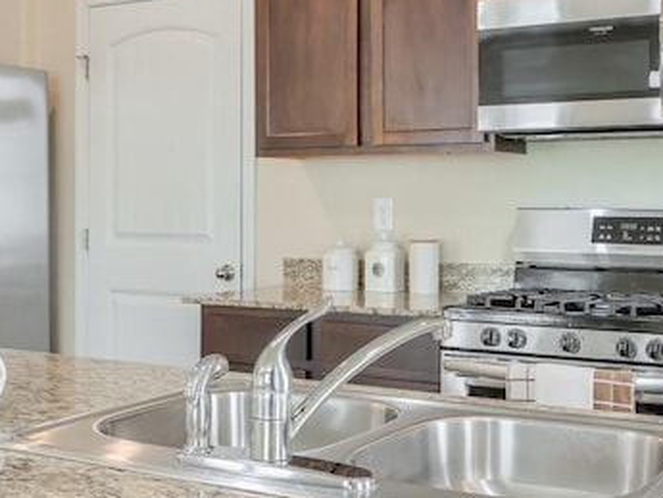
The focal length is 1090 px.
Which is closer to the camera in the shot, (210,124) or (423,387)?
(423,387)

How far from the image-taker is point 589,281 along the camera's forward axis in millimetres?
3503

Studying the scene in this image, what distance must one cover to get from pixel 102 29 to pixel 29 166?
0.66 metres

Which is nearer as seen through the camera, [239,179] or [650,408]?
[650,408]

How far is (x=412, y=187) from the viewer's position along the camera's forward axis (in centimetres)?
390

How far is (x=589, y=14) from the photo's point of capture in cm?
314

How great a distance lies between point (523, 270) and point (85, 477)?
8.12 ft

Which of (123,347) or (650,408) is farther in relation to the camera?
(123,347)

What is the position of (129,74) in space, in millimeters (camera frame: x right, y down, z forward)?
(-839, -727, 4503)

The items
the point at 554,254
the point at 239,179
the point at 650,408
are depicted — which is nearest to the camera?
the point at 650,408

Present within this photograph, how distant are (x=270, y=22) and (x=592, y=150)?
119cm

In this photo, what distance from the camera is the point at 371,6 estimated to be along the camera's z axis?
3.59 meters

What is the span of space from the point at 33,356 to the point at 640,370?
59.8 inches

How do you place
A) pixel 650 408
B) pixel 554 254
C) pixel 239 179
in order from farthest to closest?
pixel 239 179 > pixel 554 254 > pixel 650 408

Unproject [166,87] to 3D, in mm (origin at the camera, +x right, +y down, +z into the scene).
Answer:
(-672, -656, 4406)

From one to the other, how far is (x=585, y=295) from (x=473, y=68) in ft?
2.56

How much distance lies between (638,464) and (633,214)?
198 cm

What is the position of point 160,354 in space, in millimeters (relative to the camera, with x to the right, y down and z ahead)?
(-696, 429, 4454)

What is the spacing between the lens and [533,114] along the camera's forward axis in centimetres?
325

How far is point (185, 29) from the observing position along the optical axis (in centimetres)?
435

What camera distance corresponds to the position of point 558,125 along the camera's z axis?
3.22 metres

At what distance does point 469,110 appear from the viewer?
3434 mm

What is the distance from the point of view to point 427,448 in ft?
5.46
